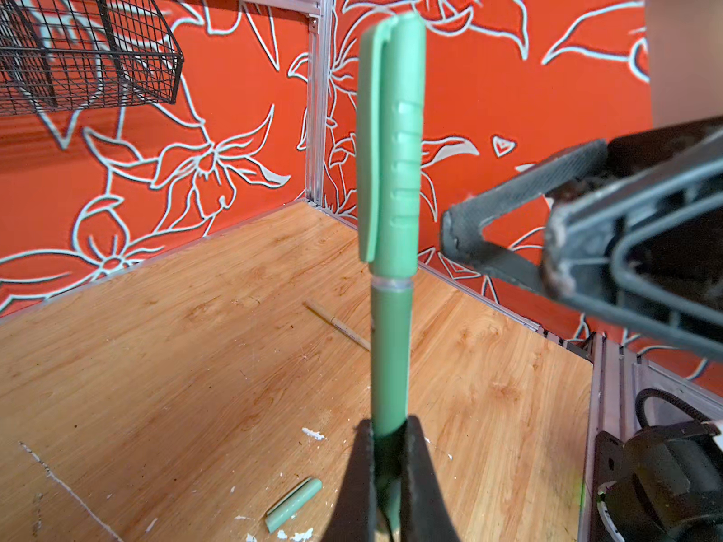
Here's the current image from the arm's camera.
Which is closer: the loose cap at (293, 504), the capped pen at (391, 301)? The capped pen.
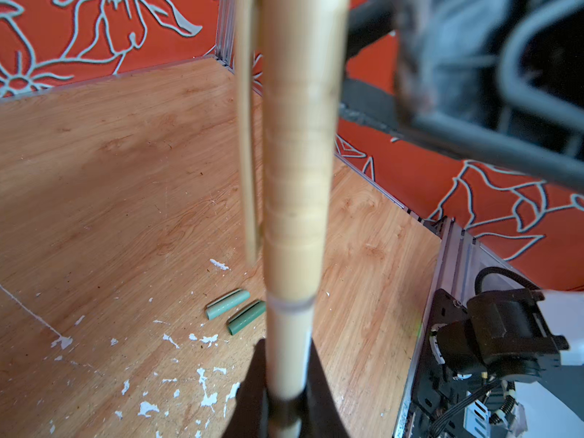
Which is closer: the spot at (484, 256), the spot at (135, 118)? The spot at (135, 118).
